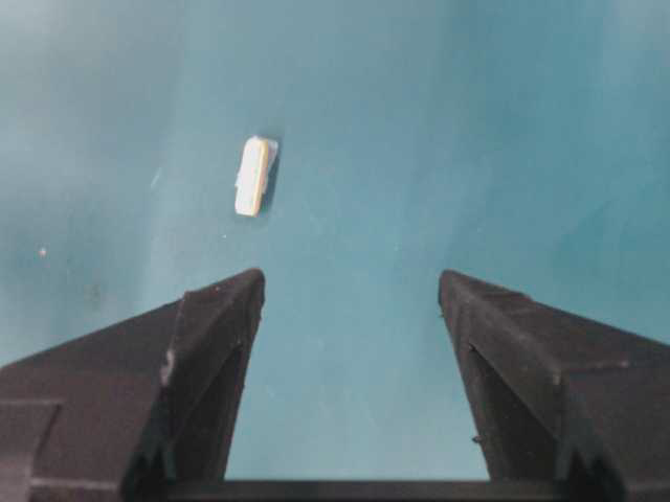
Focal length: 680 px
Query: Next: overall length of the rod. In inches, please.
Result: 1.0
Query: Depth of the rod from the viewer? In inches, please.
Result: 8.2
